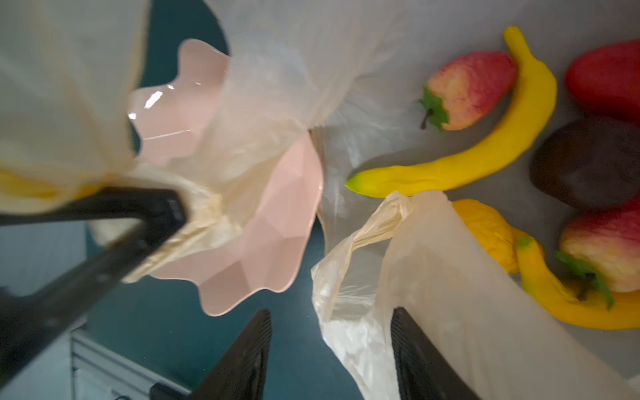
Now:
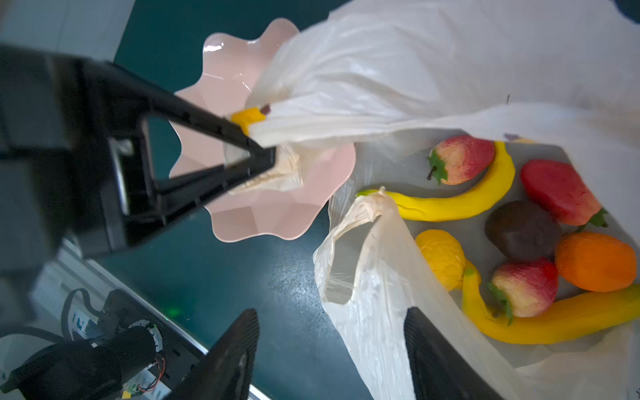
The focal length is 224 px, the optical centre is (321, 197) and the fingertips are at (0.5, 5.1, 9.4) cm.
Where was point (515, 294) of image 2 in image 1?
[608, 261]
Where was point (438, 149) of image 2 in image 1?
[430, 83]
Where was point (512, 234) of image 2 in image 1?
[577, 173]
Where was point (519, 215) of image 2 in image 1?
[581, 143]
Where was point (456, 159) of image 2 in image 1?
[458, 89]
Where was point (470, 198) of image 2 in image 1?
[497, 141]
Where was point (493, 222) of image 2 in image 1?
[541, 164]
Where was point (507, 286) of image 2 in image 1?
[590, 251]
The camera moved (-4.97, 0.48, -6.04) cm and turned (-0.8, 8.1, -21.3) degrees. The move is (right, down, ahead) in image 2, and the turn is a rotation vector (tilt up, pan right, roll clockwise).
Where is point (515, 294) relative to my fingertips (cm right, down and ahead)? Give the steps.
In image 1: (608, 261)
Lens distortion: small, but non-square pixels can throw off triangulation
Depth ≈ 24.9 cm
Right of the camera ≈ 21.6 cm
Down from the camera ≈ 10.1 cm
Offset = (right, down, depth) − fingertips = (21.6, 10.1, 24.9) − (0.5, 5.1, 9.4) = (21.1, 5.0, 15.5) cm
Would closing now pinch that exact spot? no
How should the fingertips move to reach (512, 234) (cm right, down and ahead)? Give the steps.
In image 1: (577, 173)
Lens distortion: small, but non-square pixels can throw off triangulation
Depth ≈ 24.5 cm
Right of the camera ≈ 20.9 cm
Down from the camera ≈ 3.7 cm
Offset = (right, down, depth) − fingertips = (20.9, 3.7, 24.5) − (0.5, 5.1, 9.4) = (20.4, -1.4, 15.1) cm
Would closing now pinch that exact spot? no
